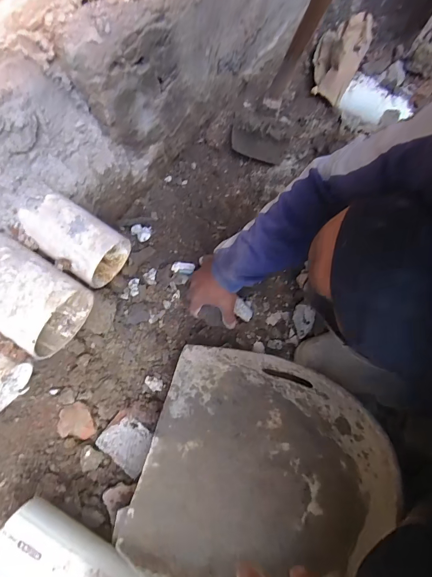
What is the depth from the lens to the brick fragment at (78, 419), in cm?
72.8
